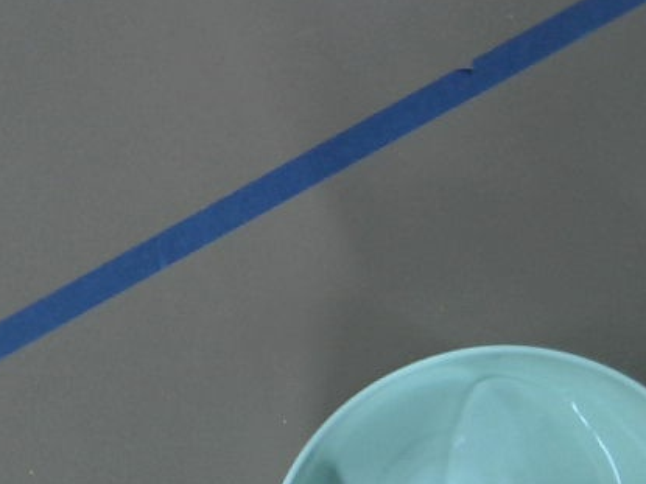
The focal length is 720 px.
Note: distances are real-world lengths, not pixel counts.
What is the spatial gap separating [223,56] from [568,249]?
121 millimetres

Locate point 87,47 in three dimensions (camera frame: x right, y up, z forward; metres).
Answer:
(-0.071, 0.059, 0.216)

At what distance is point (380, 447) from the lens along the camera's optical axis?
20.7 centimetres

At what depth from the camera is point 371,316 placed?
0.728ft

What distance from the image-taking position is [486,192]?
0.728 feet

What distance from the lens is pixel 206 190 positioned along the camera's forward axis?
21.9 cm

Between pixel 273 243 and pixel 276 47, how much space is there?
0.060 metres

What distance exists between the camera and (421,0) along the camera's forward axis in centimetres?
22.0

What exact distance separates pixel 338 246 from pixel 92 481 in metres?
0.104

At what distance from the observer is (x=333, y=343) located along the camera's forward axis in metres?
0.222

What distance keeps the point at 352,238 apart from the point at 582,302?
73mm

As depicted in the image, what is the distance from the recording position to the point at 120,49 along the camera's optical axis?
0.216 metres

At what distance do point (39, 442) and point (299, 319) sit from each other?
0.088 m

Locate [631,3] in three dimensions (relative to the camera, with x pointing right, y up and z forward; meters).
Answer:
(0.094, 0.073, 0.222)

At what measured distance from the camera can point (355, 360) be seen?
22.2cm

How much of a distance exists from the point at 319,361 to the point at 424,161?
69 mm

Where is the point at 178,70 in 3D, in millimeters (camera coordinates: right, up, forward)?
(-44, 52, 217)

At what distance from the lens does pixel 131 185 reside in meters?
0.218
